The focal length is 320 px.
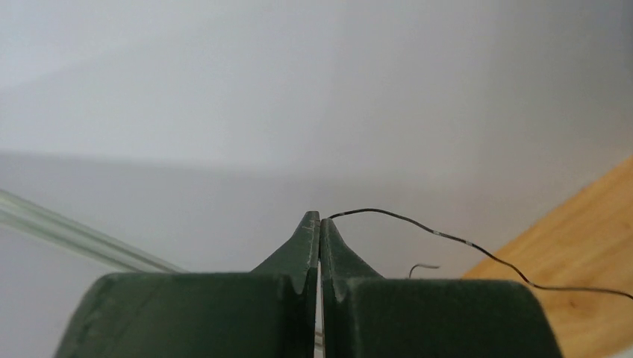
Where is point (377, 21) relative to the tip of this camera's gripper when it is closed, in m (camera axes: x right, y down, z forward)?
(0.071, -0.223, 0.256)

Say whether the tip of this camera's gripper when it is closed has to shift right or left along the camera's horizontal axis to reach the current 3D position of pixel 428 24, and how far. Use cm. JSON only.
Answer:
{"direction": "right", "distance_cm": 13.7}

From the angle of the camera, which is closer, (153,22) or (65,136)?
(153,22)

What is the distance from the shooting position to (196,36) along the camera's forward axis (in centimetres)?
40.2

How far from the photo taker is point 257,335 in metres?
0.032

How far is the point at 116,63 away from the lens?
0.412 m

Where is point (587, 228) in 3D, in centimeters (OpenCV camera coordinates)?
(43.8, 7.7, 52.6)

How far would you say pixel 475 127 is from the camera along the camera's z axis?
0.492 metres

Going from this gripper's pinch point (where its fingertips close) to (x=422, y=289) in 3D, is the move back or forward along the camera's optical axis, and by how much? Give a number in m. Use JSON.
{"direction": "back", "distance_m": 0.115}

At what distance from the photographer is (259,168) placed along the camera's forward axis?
50.6 cm

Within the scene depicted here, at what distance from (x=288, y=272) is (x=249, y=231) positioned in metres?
0.509

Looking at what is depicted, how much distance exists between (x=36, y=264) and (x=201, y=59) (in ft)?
1.487

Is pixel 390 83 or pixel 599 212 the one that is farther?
pixel 599 212

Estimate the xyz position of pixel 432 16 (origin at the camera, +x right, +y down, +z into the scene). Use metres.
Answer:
(0.140, -0.211, 0.406)

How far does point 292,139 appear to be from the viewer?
1.589 feet

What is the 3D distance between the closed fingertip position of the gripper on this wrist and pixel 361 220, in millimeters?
433

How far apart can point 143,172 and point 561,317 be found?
2.241 ft

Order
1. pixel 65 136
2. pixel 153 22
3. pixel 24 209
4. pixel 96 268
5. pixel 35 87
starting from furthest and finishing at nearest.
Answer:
pixel 96 268, pixel 24 209, pixel 65 136, pixel 35 87, pixel 153 22

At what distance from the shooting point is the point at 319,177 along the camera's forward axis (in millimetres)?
522

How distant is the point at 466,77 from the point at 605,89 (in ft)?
0.713

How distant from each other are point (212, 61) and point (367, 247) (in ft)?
1.349

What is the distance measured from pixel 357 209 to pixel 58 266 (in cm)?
51.8

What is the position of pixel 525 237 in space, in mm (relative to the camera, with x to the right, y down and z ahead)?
(383, 104, 601)

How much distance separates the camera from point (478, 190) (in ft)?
1.822

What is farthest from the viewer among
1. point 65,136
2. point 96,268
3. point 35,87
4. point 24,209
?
point 96,268

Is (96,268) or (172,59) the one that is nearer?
(172,59)

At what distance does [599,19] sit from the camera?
1.373 ft
